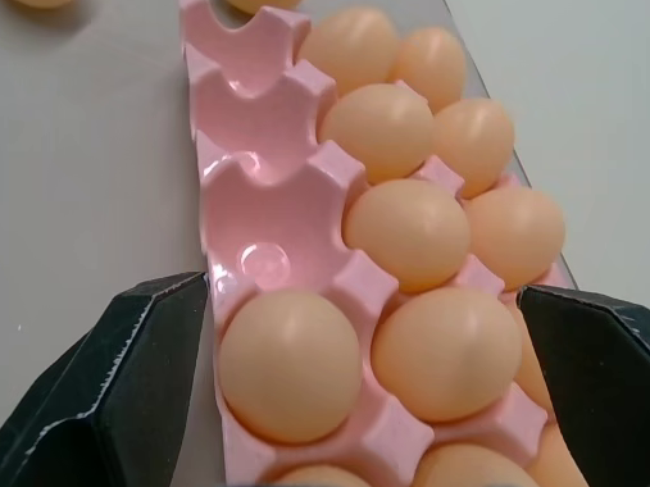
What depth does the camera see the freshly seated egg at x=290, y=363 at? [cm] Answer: I'd say 12.2 cm.
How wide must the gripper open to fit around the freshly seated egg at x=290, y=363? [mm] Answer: About 37 mm across.
